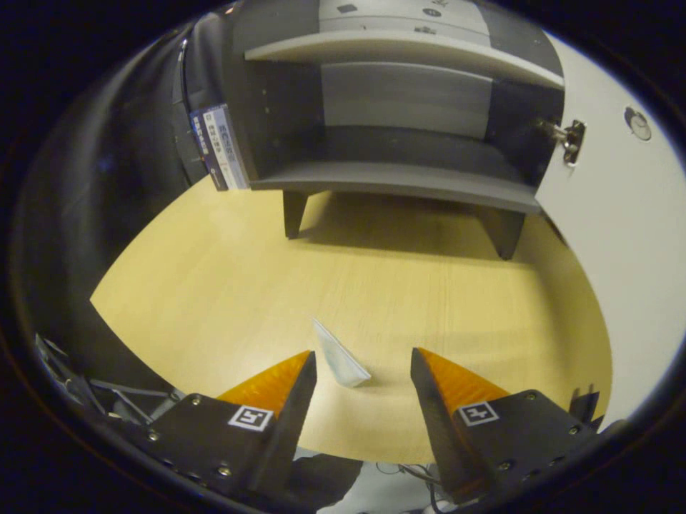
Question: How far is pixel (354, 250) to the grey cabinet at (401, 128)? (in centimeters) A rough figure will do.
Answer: approx. 30 centimeters

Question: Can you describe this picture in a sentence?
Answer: A two-fingered gripper with orange pads reaches toward a small pale folded object on a wooden surface, with an open grey cabinet on legs behind it.

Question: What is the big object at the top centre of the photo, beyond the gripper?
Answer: It is a grey cabinet with open shelves and its door swung open.

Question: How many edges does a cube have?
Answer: Twelve edges

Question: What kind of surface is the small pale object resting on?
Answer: A light wooden tabletop

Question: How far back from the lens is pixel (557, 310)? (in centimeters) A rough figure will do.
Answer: approx. 20 centimeters

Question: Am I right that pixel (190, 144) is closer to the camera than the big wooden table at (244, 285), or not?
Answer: no

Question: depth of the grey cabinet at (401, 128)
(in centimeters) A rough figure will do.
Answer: approx. 38 centimeters

